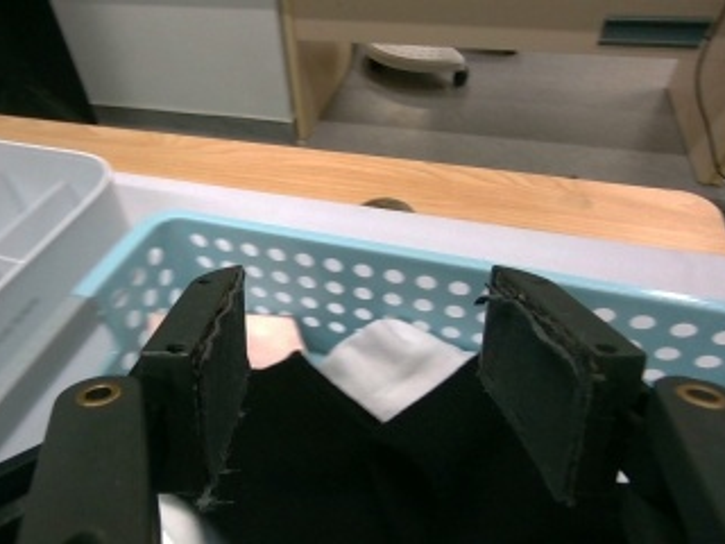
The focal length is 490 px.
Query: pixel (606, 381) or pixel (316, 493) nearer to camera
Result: Pixel (606, 381)
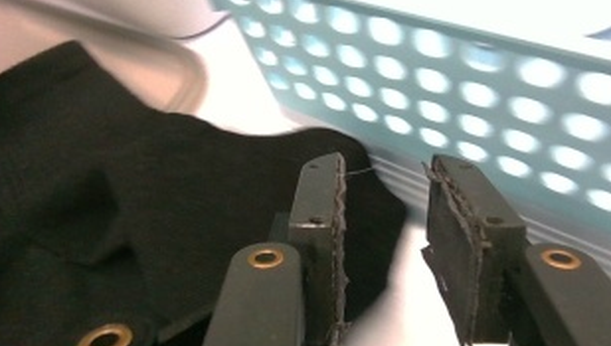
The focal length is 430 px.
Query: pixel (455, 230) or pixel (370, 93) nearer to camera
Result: Pixel (455, 230)
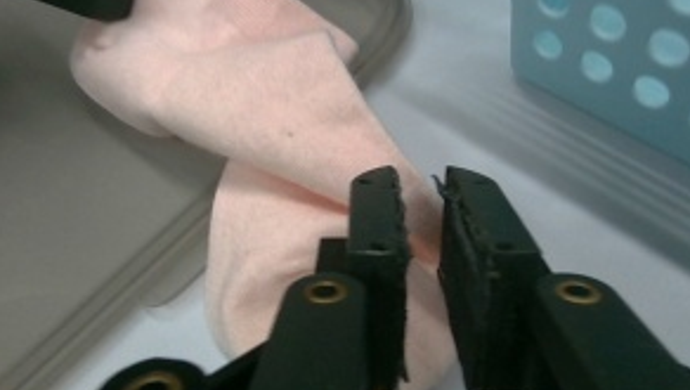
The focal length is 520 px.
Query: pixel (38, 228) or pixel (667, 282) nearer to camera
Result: Pixel (667, 282)
